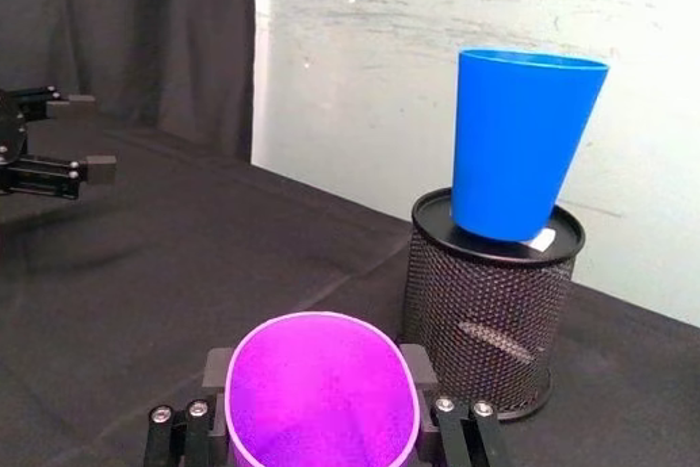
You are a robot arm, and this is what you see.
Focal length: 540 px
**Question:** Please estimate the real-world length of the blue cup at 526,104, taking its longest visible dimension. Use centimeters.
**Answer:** 9.4 centimeters

